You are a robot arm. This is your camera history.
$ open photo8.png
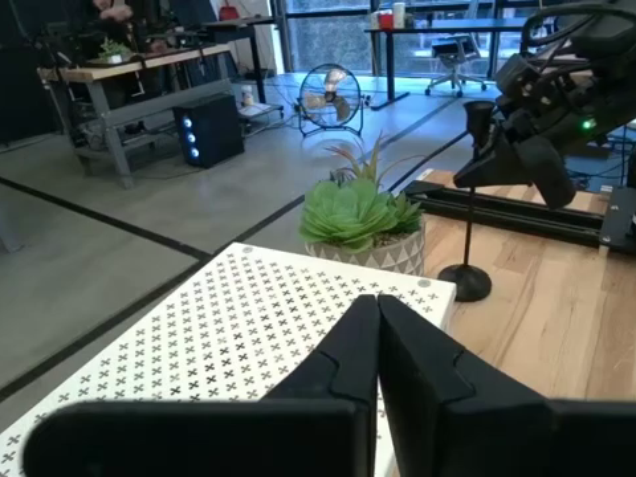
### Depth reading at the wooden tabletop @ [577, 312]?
0.49 m.

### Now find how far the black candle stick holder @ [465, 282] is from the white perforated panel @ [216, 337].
0.34 m.

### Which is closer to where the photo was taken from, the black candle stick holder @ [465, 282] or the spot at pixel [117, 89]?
The black candle stick holder @ [465, 282].

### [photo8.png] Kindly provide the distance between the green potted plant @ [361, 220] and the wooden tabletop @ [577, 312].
0.29 m.

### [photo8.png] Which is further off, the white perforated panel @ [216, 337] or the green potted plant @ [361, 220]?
The green potted plant.

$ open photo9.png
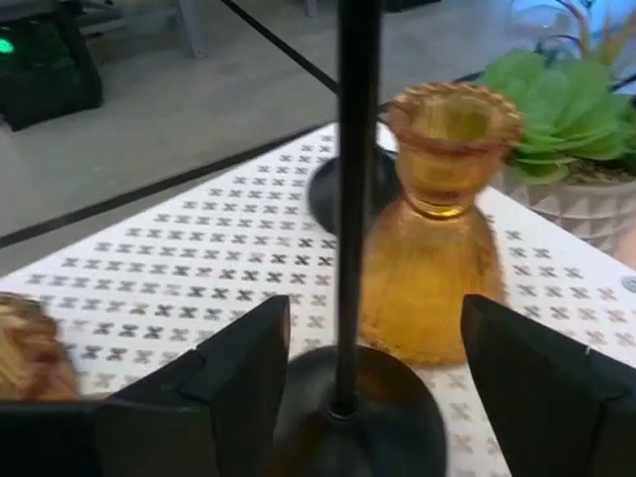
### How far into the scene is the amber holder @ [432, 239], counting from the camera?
0.14 m.

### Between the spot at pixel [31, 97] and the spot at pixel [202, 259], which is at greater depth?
The spot at pixel [31, 97].

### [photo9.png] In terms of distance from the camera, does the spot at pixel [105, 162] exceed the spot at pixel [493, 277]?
Yes.

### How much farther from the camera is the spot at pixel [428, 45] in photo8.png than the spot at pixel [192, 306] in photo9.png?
4.20 m.

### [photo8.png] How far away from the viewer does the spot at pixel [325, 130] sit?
4.06 m.

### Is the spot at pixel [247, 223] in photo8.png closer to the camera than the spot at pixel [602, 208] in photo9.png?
No.

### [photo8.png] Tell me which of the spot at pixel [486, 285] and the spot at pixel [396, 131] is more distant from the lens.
The spot at pixel [396, 131].

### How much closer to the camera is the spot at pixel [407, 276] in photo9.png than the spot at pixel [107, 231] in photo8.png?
2.60 m.

